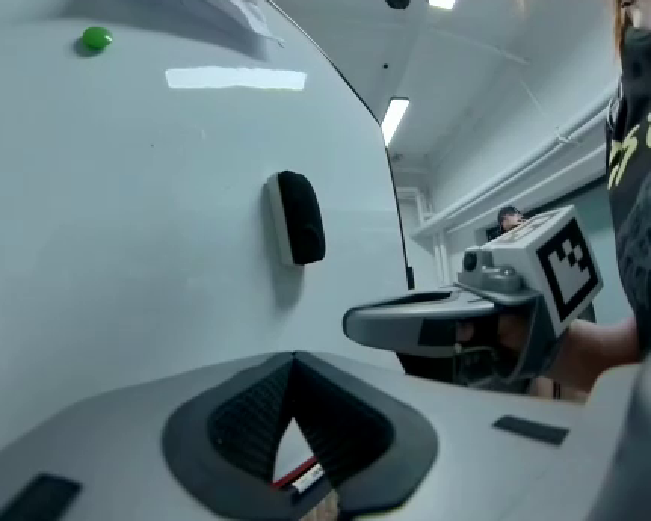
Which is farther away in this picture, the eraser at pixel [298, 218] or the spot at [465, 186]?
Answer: The spot at [465, 186].
